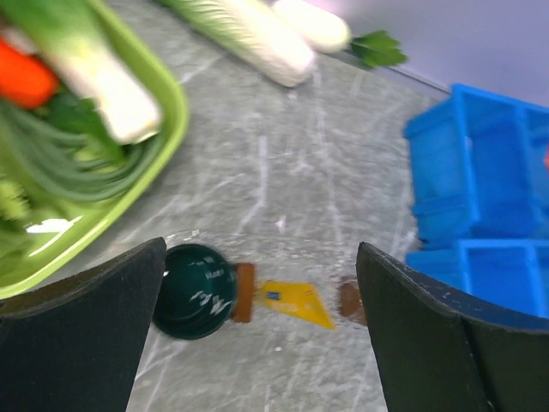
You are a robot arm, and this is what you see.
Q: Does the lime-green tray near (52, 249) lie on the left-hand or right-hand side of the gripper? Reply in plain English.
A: With the gripper as reference, the lime-green tray near (52, 249) sits to the left.
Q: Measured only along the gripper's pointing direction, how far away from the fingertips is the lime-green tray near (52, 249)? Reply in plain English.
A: Ignoring sideways offset, the lime-green tray near (52, 249) is ahead of the fingertips along the approach axis by 0.100 meters.
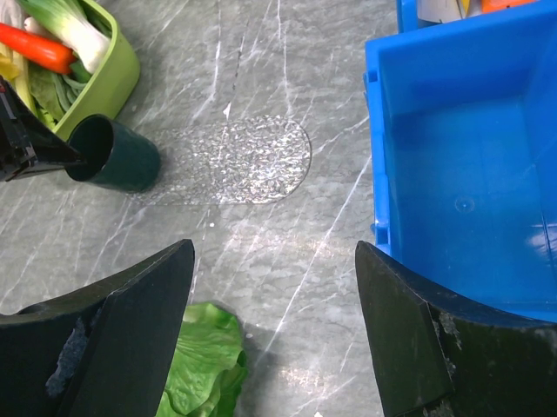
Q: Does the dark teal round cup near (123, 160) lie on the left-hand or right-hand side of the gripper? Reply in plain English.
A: With the gripper as reference, the dark teal round cup near (123, 160) sits to the left.
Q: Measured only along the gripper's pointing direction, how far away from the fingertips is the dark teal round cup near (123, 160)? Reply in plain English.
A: Ignoring sideways offset, the dark teal round cup near (123, 160) is ahead of the fingertips along the approach axis by 0.228 meters.
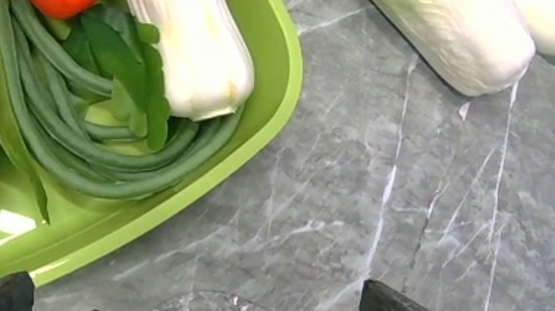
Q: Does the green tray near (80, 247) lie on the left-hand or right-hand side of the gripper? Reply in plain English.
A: With the gripper as reference, the green tray near (80, 247) sits to the left.
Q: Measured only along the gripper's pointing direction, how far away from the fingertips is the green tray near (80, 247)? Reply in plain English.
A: Ignoring sideways offset, the green tray near (80, 247) is ahead of the fingertips along the approach axis by 0.093 meters.
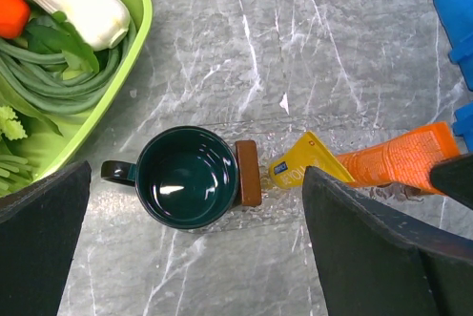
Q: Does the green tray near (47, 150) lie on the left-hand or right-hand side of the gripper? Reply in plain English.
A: With the gripper as reference, the green tray near (47, 150) sits to the left.
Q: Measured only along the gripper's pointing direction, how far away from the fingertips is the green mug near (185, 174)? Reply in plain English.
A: Ignoring sideways offset, the green mug near (185, 174) is ahead of the fingertips along the approach axis by 0.132 meters.
